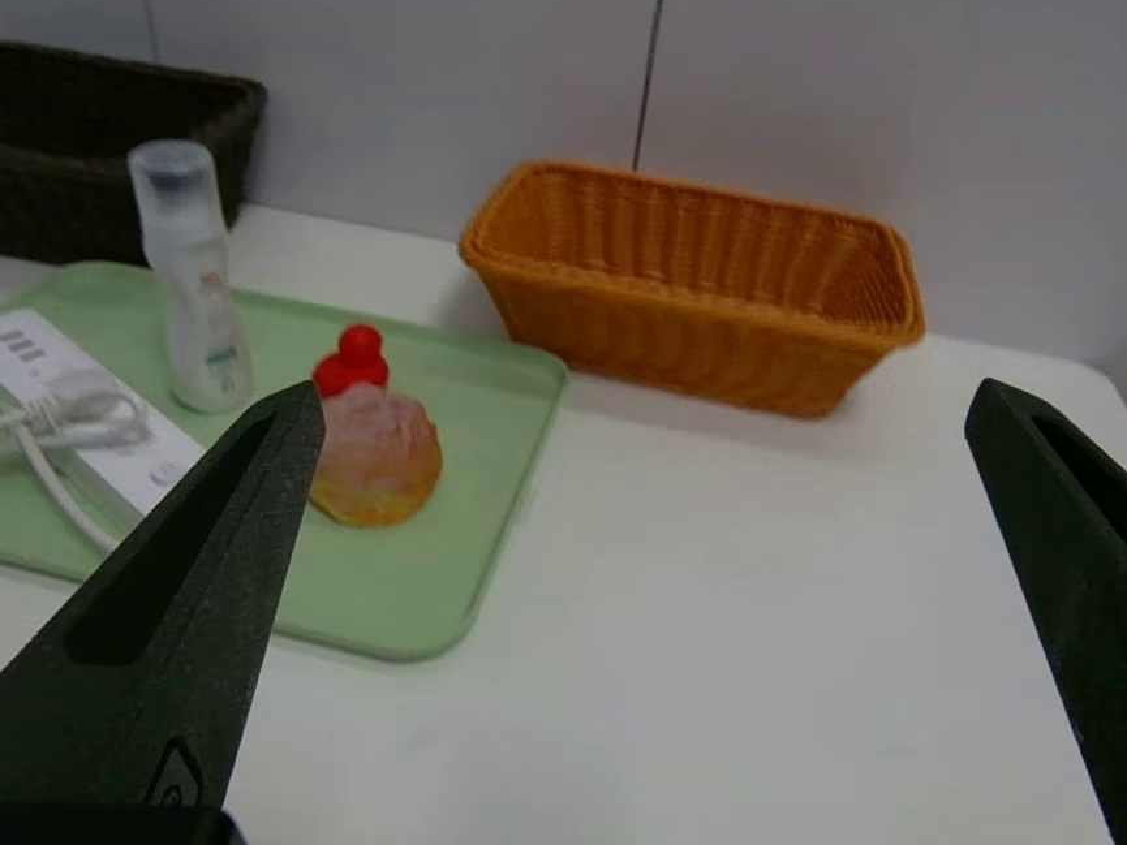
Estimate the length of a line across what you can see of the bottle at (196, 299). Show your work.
Real size ≈ 15.2 cm
Edges: (166, 139), (218, 412)
Size in pixels = √((218 − 166)² + (412 − 139)²) = 278 px
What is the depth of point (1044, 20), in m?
0.54
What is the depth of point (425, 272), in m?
0.67
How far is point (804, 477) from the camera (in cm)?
51.7
